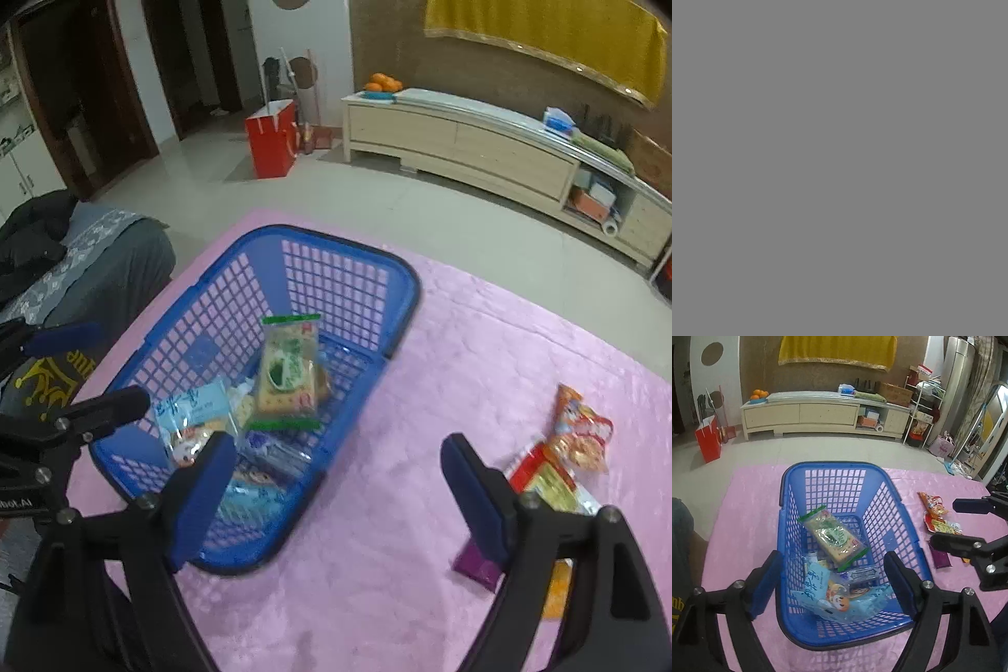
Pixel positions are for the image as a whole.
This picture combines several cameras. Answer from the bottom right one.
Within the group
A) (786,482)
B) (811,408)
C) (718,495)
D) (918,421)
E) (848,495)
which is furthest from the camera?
(918,421)

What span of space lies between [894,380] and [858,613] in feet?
6.729

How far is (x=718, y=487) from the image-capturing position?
2.899ft

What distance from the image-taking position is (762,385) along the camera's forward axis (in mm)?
1185

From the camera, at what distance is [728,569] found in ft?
0.747

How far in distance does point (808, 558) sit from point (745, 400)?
189.2 centimetres

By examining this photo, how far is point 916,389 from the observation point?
4.021 feet

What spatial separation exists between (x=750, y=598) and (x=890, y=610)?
20.3 cm

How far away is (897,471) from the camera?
48.9cm

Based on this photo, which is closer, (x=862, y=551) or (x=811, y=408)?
(x=862, y=551)

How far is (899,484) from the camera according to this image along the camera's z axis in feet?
1.471

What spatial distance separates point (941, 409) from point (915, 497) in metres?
1.699

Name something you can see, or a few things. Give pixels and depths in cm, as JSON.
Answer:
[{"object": "pink cloth", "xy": [748, 522], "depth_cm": 30.2}]

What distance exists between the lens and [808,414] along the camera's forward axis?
1.276 m

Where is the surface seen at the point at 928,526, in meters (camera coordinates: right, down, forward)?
(0.222, 0.054, 0.350)

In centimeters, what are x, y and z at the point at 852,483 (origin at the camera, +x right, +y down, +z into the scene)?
(2.4, -3.8, 29.7)

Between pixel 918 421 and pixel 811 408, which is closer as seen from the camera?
pixel 811 408

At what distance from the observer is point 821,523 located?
11.35 inches
